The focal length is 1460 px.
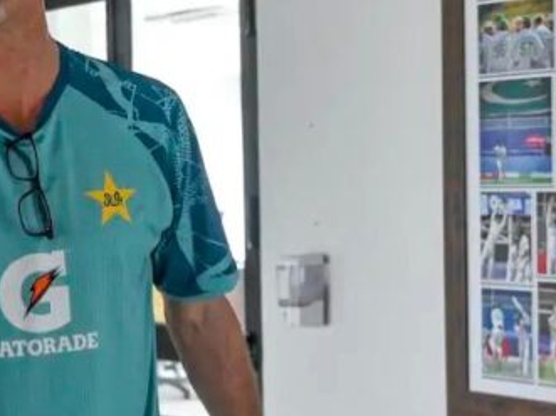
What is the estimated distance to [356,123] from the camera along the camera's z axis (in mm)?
2637

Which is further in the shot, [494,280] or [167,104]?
[494,280]

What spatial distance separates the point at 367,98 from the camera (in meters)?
2.61

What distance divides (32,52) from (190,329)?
0.39m

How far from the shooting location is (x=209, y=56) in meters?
3.18

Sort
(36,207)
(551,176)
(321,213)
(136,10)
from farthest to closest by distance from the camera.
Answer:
(136,10), (321,213), (551,176), (36,207)

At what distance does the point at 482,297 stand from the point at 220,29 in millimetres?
1012

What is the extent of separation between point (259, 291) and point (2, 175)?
1365mm

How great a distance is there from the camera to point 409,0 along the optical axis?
2509 mm

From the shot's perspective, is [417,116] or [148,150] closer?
[148,150]

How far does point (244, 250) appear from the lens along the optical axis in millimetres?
3024

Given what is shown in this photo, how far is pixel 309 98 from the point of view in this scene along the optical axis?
9.02 ft

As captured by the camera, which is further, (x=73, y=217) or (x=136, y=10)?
(x=136, y=10)

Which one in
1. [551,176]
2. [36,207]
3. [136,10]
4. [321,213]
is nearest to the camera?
[36,207]

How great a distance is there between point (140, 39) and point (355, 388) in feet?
3.60

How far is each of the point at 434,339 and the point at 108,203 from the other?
0.96 metres

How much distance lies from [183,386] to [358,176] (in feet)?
9.84

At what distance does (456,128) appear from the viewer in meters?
2.41

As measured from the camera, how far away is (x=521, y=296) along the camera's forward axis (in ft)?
7.58

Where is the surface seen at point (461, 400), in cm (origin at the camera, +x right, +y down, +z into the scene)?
(30, 32, 242)

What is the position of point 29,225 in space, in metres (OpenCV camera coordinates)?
(-0.27, 0.02, 1.61)

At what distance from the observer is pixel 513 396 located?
7.63 ft

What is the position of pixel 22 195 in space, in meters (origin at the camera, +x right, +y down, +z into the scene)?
(-0.28, -0.01, 1.62)
